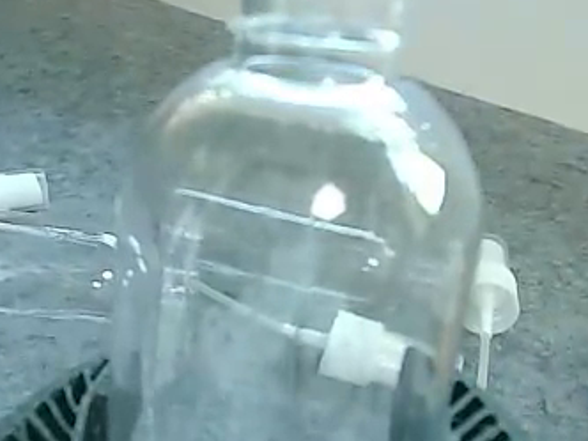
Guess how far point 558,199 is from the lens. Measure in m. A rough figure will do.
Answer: about 0.39m
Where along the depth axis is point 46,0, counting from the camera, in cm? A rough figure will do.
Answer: about 53cm
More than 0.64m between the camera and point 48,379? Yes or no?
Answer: no
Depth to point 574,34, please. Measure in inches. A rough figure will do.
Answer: about 17in
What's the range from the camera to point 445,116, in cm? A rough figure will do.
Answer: about 42cm
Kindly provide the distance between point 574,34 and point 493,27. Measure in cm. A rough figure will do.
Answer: about 4cm
